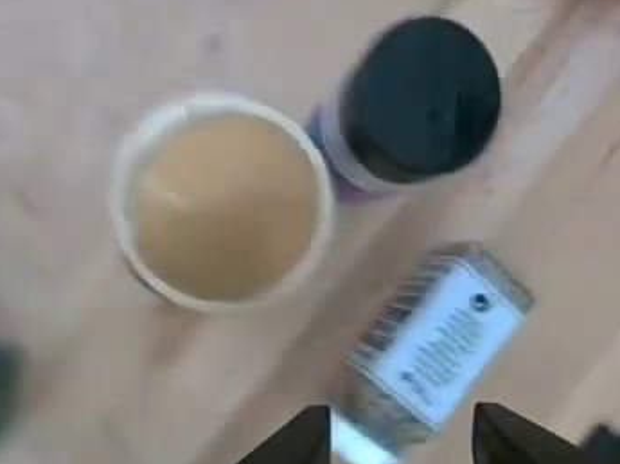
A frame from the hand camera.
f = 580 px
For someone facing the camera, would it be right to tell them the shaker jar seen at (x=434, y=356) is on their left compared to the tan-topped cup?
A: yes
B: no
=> A
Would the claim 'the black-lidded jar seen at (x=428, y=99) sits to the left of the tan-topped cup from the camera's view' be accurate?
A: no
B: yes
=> A
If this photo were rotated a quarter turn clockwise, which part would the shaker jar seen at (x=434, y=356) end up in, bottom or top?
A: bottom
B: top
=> A
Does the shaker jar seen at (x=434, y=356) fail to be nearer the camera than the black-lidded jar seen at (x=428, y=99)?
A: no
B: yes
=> B
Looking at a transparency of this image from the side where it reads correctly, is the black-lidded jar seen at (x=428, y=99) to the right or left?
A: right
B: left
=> A
